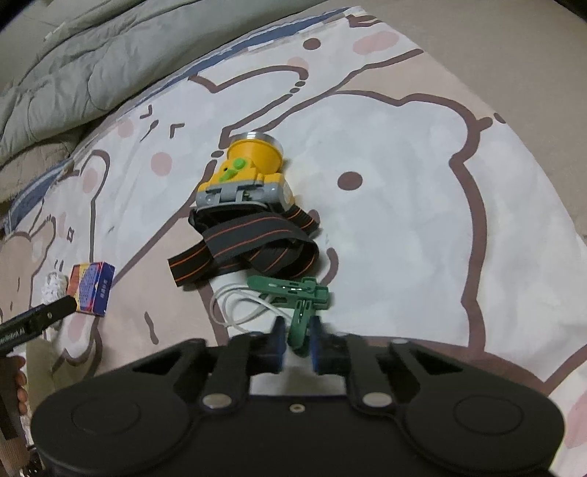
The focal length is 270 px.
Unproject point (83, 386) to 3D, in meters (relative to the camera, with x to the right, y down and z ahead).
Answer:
(-0.056, 0.034, 0.049)

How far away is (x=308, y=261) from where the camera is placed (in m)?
0.184

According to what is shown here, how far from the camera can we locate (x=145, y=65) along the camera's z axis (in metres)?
0.396

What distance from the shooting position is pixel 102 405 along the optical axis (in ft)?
0.146

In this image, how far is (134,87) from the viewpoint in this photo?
429 mm

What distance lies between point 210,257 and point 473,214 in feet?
0.649

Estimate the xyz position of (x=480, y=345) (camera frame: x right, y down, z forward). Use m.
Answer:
(0.115, 0.057, 0.139)

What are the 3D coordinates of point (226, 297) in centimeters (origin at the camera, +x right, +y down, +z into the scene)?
(-5.6, 3.2, 20.5)

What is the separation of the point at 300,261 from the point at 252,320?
56 millimetres

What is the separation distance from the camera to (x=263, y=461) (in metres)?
0.039

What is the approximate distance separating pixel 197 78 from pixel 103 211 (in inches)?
9.04

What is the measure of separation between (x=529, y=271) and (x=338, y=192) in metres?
0.158

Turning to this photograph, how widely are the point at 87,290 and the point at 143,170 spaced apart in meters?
0.163

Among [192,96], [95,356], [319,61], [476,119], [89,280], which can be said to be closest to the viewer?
[476,119]

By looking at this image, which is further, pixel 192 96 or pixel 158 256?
pixel 192 96

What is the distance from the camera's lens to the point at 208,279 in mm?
215

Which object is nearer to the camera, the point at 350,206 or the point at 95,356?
the point at 350,206

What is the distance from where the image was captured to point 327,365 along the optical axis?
0.090m

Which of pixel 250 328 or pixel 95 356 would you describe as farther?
pixel 95 356

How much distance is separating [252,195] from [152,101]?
0.981 feet

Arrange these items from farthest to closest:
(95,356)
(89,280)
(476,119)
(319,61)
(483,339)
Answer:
(319,61)
(89,280)
(95,356)
(476,119)
(483,339)

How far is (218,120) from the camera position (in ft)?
0.943

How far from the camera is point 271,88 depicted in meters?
0.286
